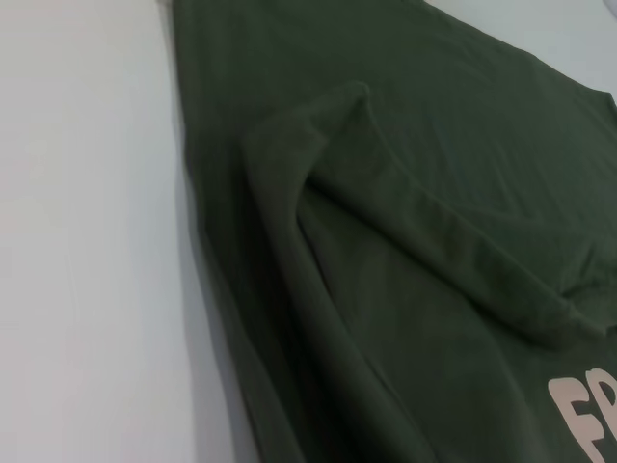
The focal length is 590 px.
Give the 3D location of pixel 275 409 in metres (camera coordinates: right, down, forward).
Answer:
(-0.009, 0.059, 0.198)

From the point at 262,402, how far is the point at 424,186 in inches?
6.65

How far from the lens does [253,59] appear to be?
0.992 feet

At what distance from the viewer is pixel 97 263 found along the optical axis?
19.3cm

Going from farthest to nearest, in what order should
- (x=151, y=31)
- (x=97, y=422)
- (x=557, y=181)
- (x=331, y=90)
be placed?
(x=557, y=181), (x=331, y=90), (x=151, y=31), (x=97, y=422)

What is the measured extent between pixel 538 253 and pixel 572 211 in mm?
82

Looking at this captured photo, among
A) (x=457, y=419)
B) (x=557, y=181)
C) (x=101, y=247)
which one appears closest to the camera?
(x=101, y=247)

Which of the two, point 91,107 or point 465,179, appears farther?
point 465,179

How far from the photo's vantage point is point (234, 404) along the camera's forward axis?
19.2cm

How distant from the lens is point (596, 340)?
0.331m

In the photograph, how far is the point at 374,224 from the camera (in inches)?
10.90

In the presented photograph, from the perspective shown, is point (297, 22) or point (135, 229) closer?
point (135, 229)

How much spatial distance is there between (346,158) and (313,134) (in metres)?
0.022

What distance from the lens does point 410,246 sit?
0.281 metres

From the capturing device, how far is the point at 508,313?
0.973 ft

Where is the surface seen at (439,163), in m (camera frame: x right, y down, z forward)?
(0.081, -0.042, 0.349)

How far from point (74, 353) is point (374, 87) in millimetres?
247

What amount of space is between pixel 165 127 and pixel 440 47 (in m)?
0.273

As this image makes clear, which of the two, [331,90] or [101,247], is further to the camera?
[331,90]

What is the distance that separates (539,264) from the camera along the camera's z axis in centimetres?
34.0

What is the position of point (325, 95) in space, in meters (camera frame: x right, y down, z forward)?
(0.013, -0.075, 0.317)

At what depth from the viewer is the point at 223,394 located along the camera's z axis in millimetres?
192

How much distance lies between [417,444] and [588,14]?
785 mm
